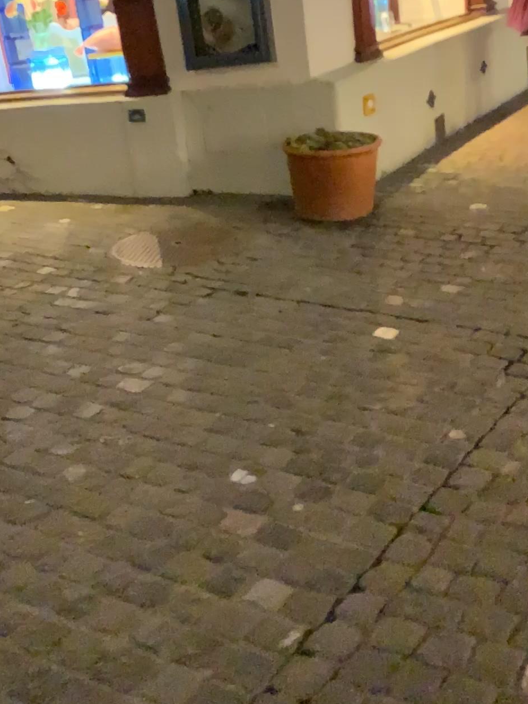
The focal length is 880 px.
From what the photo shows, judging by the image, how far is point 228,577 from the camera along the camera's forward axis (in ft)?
6.95

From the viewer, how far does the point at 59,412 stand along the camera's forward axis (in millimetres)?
2939

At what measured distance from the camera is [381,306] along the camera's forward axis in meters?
3.54

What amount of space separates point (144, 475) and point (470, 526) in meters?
0.91

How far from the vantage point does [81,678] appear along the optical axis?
73.3 inches

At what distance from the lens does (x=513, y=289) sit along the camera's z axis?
3585 millimetres

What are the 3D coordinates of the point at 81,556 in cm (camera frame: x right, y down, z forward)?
(-45, 50, 223)

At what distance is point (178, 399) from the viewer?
9.68ft

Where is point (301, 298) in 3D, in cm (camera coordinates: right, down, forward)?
(16, -23, 369)

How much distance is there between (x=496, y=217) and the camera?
4.50m

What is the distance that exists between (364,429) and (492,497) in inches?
19.3

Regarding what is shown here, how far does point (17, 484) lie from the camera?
8.39ft

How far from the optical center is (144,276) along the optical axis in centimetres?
410

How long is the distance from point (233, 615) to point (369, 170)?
3.12 m

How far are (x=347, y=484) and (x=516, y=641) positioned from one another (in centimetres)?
70

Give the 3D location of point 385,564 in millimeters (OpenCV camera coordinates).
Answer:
(282, 491, 2121)

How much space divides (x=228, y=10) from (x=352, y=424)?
3.00 m
